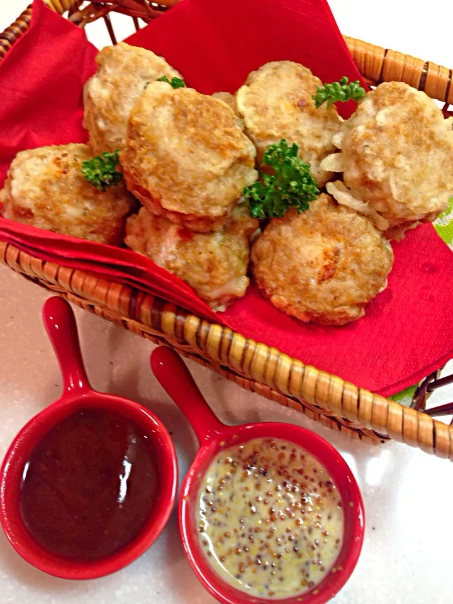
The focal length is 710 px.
(1) How wide does the whole grain mustard sauce at (270, 518) measure, in cm? A rough figure will do.
Solution: 5
(2) How wide does the fried chicken nugget at (186, 157) measure, in cm? A rough figure will do.
Solution: 5
(3) How wide does the green curly parsley at (282, 184) measure, in cm? A rough figure will do.
Solution: 3
(4) How wide does the dark red barbecue sauce at (89, 486) measure, in cm? A rough figure will do.
Solution: 5
(5) Figure out the length of the bowl handle at (65, 344). Measure in cm. A rough figure will do.
Solution: 4
(6) Checking: how far is the whole grain mustard sauce at (270, 518) from my camera right now, in cm? A rough figure will do.
Solution: 24
